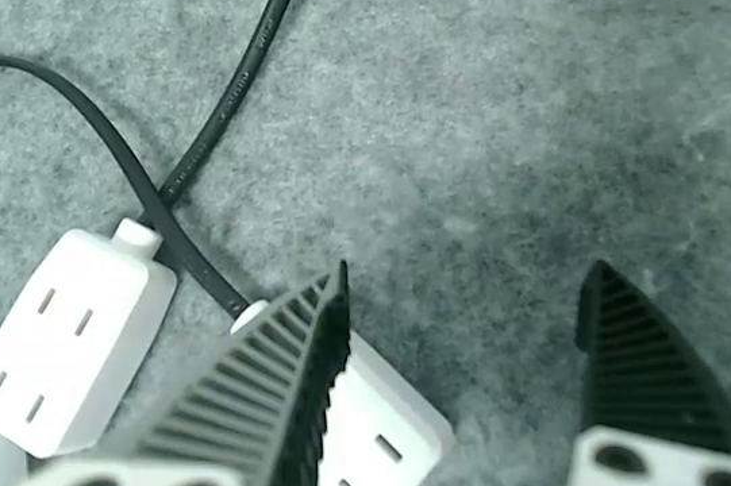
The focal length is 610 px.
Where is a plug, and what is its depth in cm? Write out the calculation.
Location: (64, 357)
Edges: (16, 300), (137, 368)
Size in the image = sqrt((137 - 16)^2 + (368 - 300)^2) = 139 px
Physical size: about 3.4 cm
Depth = focal length * physical size / size in the image = 610 * 3.4 / 139 = 14.9 cm
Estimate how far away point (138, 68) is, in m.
0.18
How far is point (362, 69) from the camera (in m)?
0.17
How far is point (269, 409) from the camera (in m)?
0.08
